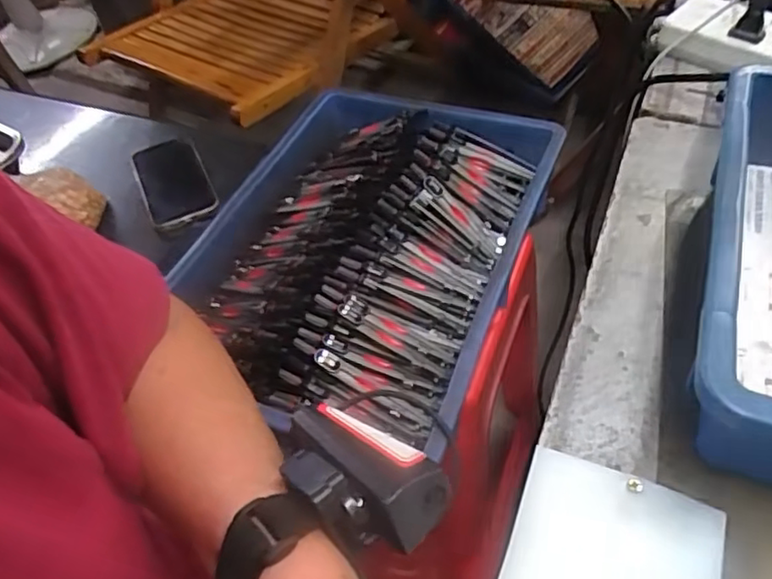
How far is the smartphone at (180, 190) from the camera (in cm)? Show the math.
Opposite edges: (161, 142), (188, 223)
True size across the view ≈ 9.5 cm
Size in pixels = √((188 − 161)² + (223 − 142)²) = 85 px
Focal length ≈ 650 px
Distance = focal length × true size / size in pixels = 650 × 9.5 / 85 = 72.6 cm
